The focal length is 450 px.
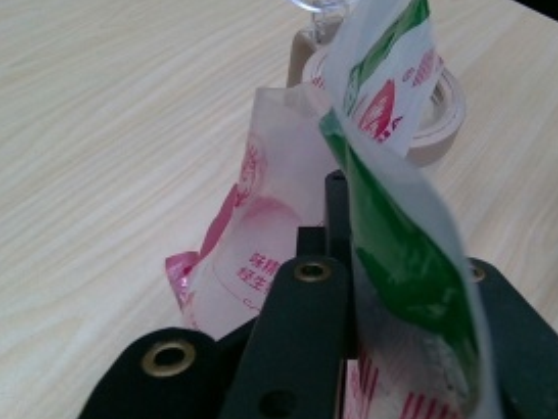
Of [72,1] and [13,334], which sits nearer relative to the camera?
[13,334]

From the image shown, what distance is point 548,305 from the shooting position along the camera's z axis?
24.3 centimetres

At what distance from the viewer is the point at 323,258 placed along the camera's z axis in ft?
0.27

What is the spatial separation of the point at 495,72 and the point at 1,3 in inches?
16.31

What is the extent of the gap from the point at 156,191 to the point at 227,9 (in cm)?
20.8

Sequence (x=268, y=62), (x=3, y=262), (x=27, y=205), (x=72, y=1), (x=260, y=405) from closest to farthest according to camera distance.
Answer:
1. (x=260, y=405)
2. (x=3, y=262)
3. (x=27, y=205)
4. (x=268, y=62)
5. (x=72, y=1)

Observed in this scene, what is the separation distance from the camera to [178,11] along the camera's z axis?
39.2cm

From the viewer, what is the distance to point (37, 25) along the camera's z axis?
366 millimetres

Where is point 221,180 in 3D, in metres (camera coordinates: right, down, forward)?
(-0.035, -0.018, 0.286)

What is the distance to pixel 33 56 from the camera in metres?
0.34

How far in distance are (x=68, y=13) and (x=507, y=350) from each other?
419 mm

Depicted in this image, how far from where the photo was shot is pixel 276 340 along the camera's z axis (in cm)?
6.4

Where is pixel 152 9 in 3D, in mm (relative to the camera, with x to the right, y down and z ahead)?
(-106, -171, 390)

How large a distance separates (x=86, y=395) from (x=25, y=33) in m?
0.28

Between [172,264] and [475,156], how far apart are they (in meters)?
0.22

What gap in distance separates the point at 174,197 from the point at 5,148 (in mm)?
110

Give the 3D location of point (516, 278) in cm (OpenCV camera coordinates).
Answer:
(14.3, 4.2, 25.3)

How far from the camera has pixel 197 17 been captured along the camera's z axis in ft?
1.27

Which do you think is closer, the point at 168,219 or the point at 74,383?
the point at 74,383

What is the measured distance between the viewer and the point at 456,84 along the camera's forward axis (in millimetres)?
209

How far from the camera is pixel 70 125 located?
30.6 cm

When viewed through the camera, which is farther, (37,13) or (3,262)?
(37,13)

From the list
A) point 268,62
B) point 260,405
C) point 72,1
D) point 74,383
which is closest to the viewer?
point 260,405
